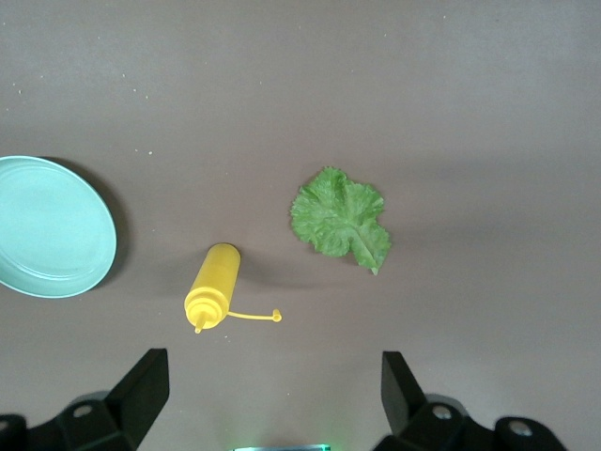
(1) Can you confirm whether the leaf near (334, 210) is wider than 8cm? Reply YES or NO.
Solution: YES
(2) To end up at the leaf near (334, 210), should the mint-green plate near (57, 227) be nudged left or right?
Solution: right
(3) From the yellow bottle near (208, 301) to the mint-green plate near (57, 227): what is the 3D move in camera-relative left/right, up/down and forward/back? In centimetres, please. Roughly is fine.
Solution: left 24cm, then up 8cm, then forward 12cm
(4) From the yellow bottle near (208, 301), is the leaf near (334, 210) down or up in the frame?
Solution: up
